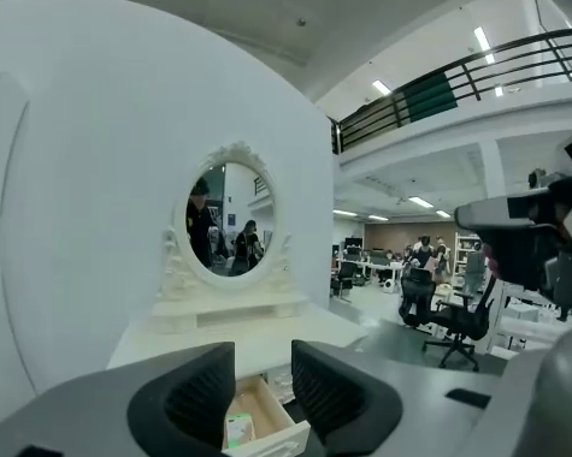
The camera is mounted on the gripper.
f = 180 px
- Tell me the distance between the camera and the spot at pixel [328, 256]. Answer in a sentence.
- The camera is separated from the spot at pixel [328, 256] by 1.26 metres.
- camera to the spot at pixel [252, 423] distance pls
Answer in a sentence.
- In camera coordinates, the spot at pixel [252, 423] has a depth of 0.44 metres.
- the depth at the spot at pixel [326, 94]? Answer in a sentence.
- The spot at pixel [326, 94] lies at roughly 5.34 metres from the camera.
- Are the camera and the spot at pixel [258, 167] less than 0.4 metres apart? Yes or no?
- No
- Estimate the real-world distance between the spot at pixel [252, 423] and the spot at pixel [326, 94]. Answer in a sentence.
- The distance of the spot at pixel [252, 423] from the spot at pixel [326, 94] is about 7.20 metres.
